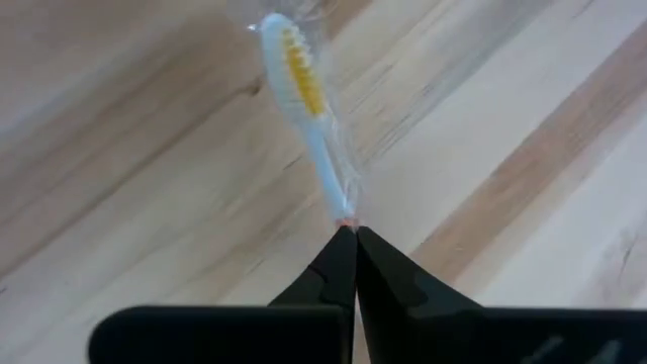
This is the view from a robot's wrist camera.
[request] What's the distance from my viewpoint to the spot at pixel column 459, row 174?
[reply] The camera is 152 millimeters from the spot at pixel column 459, row 174.
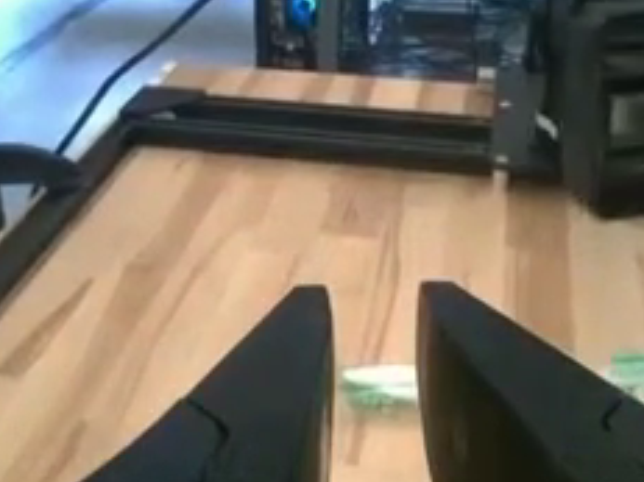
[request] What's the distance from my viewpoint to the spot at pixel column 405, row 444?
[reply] The camera is 482 millimeters from the spot at pixel column 405, row 444.
